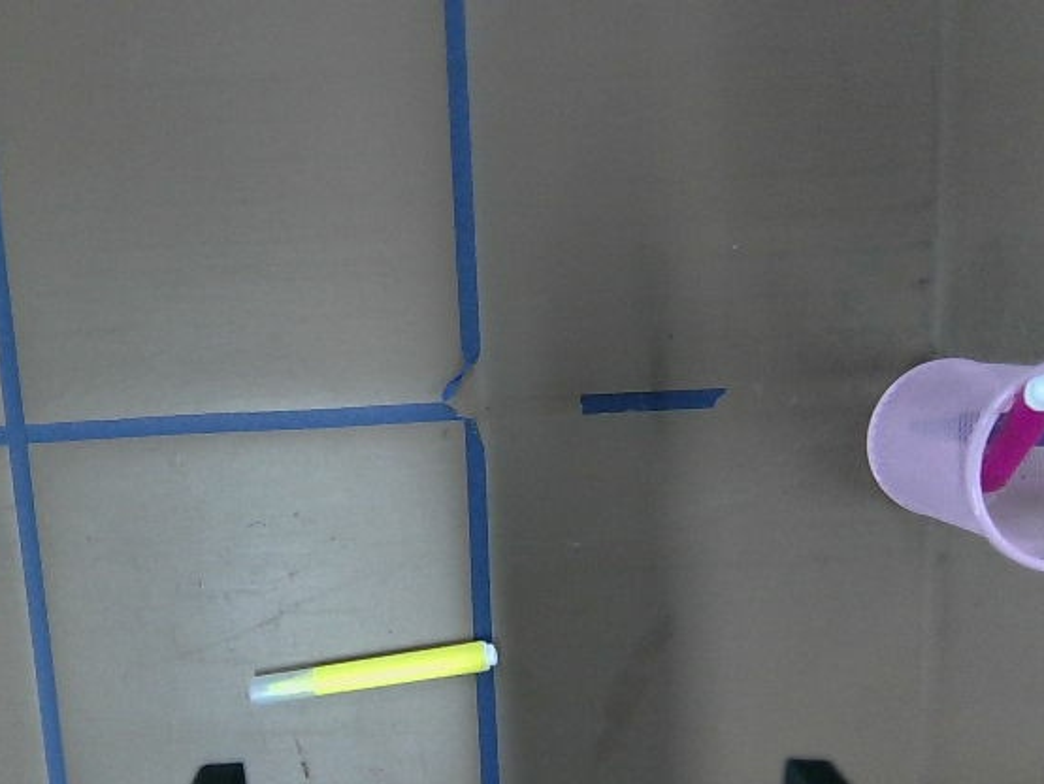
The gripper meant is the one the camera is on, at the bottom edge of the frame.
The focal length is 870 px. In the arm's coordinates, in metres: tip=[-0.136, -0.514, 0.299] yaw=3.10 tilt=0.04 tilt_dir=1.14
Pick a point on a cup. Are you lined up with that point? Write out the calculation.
Cup: pixel (946, 453)
Going straight down, the gripper lands at: (482, 485)
Offset right in the image: about 0.198 m
Offset up in the image: about 0.026 m
Image right, in the arm's axes = (cos(yaw), sin(yaw)) = (cos(3.10), sin(3.10)) = (-0.999, 0.042)
Image up, in the arm's axes = (-sin(yaw), cos(yaw)) = (-0.042, -0.999)
Move = offset right * image right + offset up * image up = 0.198 * (-0.999, 0.042) + 0.026 * (-0.042, -0.999) = (-0.199, -0.018) m
Goal = tip + move = (-0.136, -0.514) + (-0.199, -0.018) = (-0.335, -0.532) m
Distance to move = sqrt((-0.199)^2 + (-0.018)^2) = 0.200 m
Lined up (within 0.02 m)? 0.200 >= 0.02, so no
